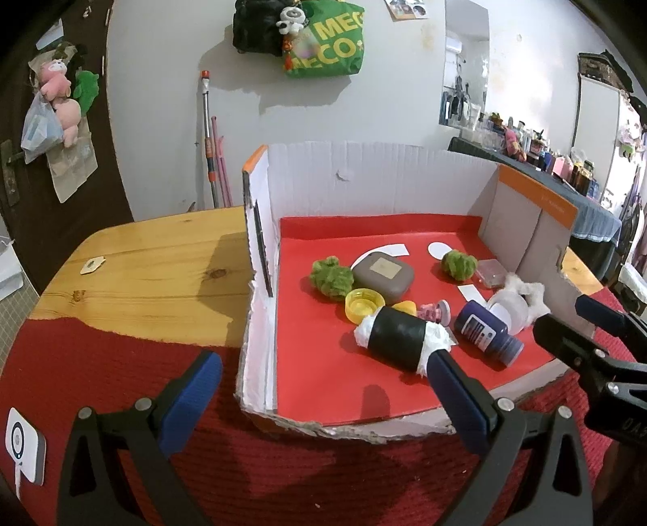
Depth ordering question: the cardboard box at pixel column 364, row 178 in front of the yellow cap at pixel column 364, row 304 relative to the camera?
no
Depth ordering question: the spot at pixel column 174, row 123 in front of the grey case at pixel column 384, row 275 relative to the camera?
no
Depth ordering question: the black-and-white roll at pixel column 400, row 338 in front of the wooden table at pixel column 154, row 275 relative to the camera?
yes
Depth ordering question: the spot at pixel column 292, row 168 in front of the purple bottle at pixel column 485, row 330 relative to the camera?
no
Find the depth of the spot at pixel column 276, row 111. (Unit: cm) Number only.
92.1
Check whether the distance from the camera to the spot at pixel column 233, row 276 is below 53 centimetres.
yes
